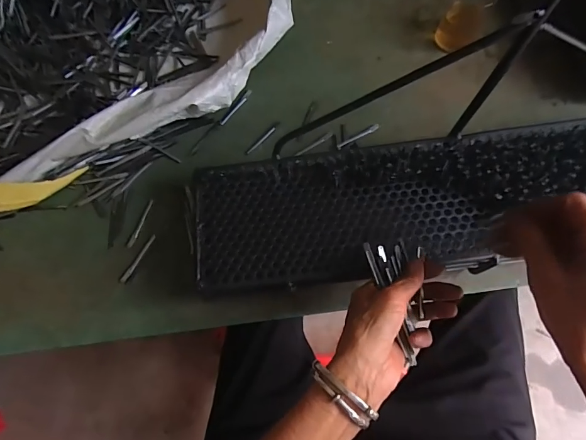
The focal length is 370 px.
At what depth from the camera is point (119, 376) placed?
94.5 centimetres

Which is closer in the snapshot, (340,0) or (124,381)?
(340,0)

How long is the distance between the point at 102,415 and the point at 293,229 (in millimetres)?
876

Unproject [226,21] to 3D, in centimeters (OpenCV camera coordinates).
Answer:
(-10.3, -30.6, 57.4)

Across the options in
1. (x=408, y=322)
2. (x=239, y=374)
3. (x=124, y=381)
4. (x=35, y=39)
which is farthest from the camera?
(x=124, y=381)

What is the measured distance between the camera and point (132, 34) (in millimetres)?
557

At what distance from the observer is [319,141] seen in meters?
0.506

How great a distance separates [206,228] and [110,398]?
2.588ft

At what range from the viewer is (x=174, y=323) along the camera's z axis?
0.443m

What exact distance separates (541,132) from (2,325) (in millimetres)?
675

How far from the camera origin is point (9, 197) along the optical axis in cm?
46.9

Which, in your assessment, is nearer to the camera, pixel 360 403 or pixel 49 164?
pixel 360 403

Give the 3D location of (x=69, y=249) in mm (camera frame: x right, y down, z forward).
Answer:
(-290, 39, 484)

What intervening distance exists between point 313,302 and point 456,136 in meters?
0.253

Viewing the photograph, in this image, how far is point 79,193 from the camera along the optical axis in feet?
1.627

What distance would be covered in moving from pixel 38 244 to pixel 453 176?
515 mm

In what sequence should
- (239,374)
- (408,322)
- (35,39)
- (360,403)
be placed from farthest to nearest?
1. (35,39)
2. (239,374)
3. (408,322)
4. (360,403)

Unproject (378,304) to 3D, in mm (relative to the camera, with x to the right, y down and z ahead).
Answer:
(72, 71, 313)

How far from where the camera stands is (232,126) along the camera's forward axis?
0.525 m

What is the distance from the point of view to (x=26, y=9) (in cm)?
55.7

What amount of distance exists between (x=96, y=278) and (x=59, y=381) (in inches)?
27.65

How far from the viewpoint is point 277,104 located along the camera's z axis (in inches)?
20.94

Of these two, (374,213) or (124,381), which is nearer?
(374,213)
